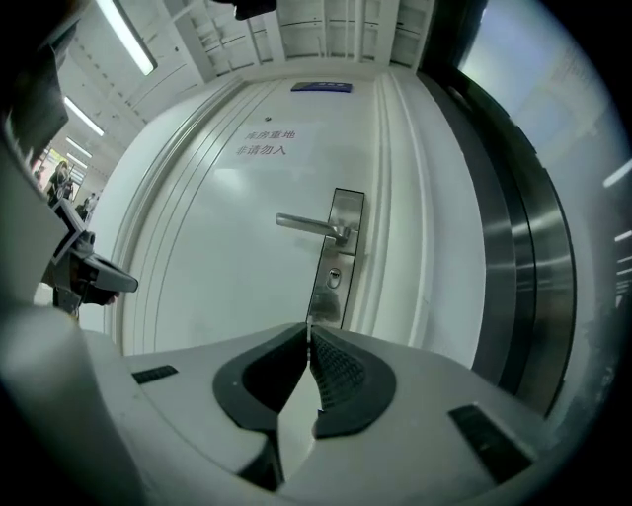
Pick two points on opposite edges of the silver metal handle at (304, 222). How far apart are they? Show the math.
Actual size ≈ 13.0 cm
Endpoints: (277, 214), (347, 237)
Size in the image = √((347 − 277)² + (237 − 214)²) = 74 px
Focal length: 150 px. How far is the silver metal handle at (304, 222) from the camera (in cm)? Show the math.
Distance = focal length × actual size / size in the image = 150 × 13.0 / 74 = 26.4 cm
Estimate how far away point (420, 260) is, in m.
0.234
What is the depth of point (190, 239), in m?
0.346
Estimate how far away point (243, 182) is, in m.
0.377
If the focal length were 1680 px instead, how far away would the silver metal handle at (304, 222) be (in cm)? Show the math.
Distance = focal length × actual size / size in the image = 1680 × 13.0 / 74 = 295.1 cm
